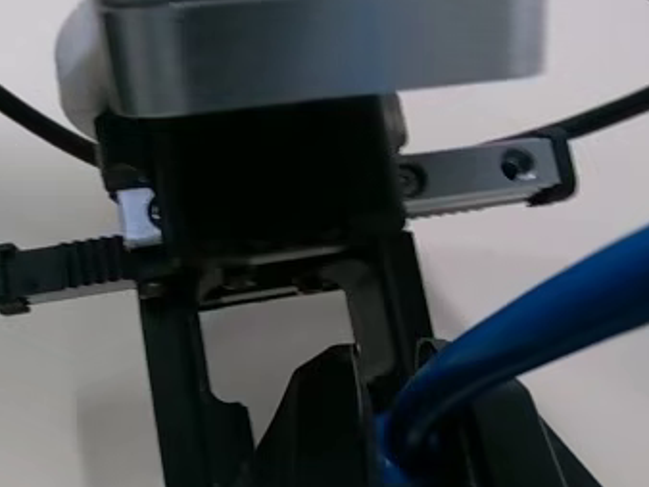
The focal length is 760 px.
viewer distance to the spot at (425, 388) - 70 mm
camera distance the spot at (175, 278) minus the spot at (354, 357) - 35 mm
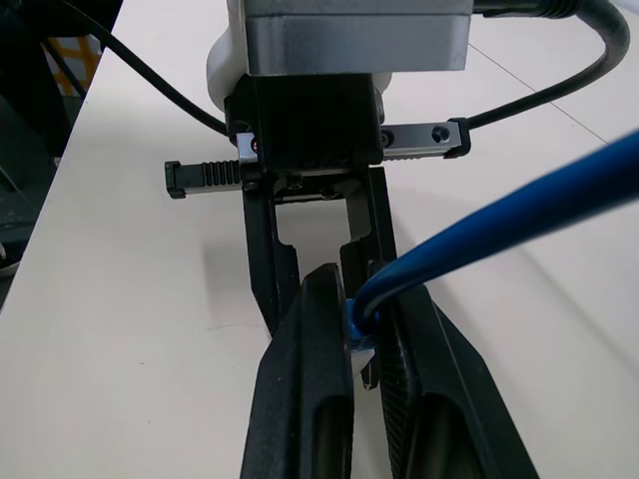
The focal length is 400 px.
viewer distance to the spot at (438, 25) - 75 mm
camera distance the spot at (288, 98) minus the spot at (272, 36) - 40 mm
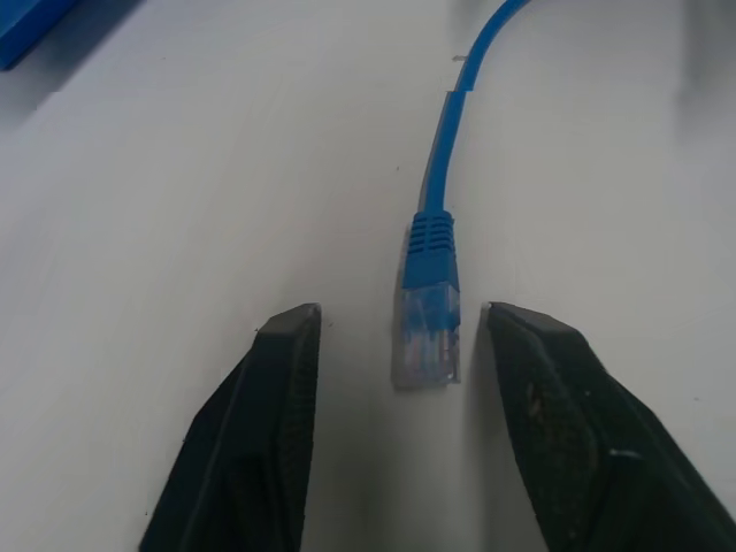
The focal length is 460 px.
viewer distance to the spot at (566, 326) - 82 mm
